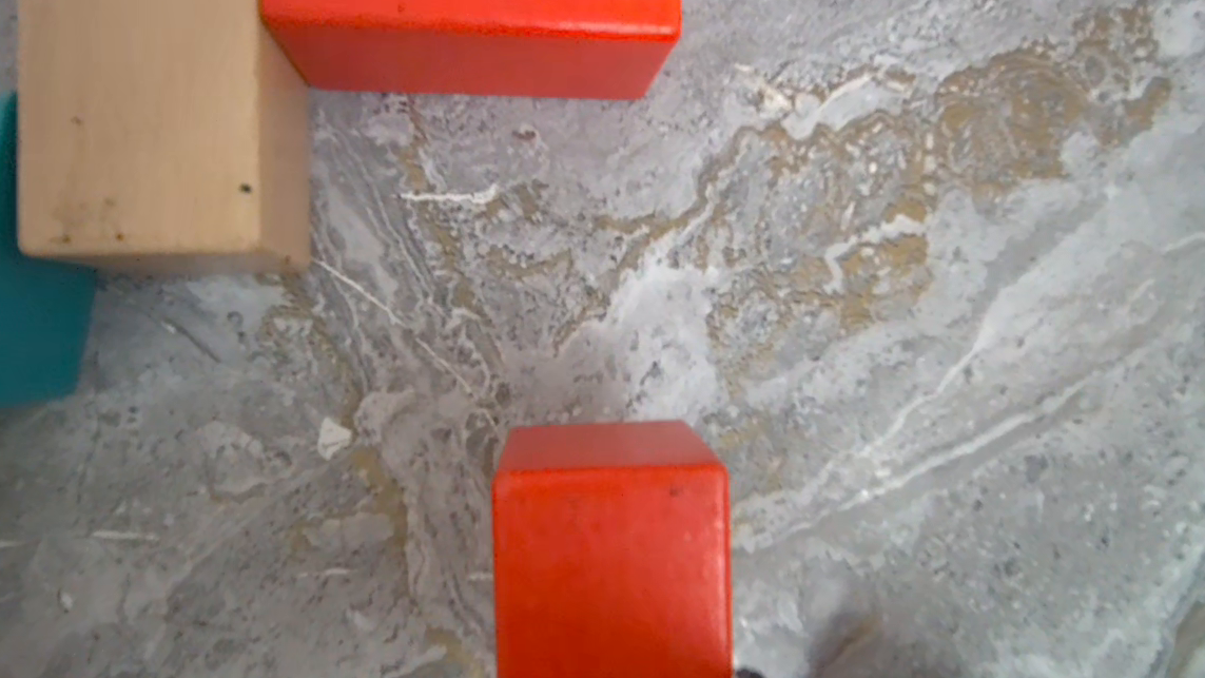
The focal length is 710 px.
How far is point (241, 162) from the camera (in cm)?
9.4
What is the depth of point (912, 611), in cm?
13.8
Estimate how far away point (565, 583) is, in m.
0.082
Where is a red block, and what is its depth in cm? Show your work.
Pixel: (608, 498)
Endpoints: (498, 676), (731, 671)
Size in the image = sqrt((731 - 498)^2 + (676 - 671)^2) = 233 px
Real size: about 2.8 cm
Distance = focal length * real size / size in the image = 710 * 2.8 / 233 = 8.5 cm
